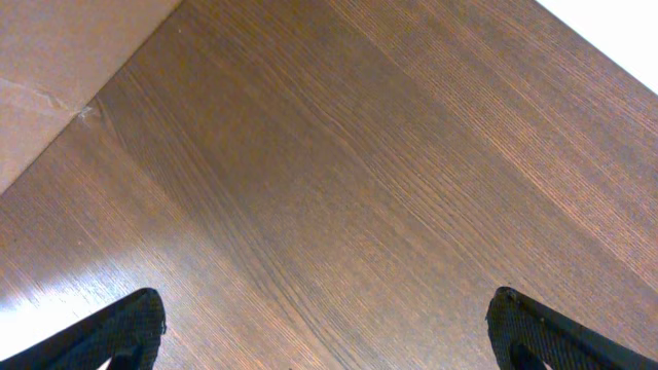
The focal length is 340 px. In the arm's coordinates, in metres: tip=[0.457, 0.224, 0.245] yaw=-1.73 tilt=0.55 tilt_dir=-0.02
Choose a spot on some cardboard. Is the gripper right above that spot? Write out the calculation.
Cardboard: pixel (69, 39)
Going straight down, the gripper lands at: (350, 239)
Gap right in the image ≈ -0.279 m
Gap up in the image ≈ 0.198 m
Image right, in the arm's axes = (cos(yaw), sin(yaw)) = (cos(-1.73), sin(-1.73)) = (-0.159, -0.987)
Image up, in the arm's axes = (-sin(yaw), cos(yaw)) = (0.987, -0.159)
Move = gap right × image right + gap up × image up = -0.279 × (-0.159, -0.987) + 0.198 × (0.987, -0.159) = (0.240, 0.244) m
Goal = tip + move = (0.457, 0.224) + (0.240, 0.244) = (0.697, 0.468) m
Distance to move = √(0.240² + 0.244²) = 0.342 m
Lined up (within 0.02 m)? 0.342 ≥ 0.02, so no
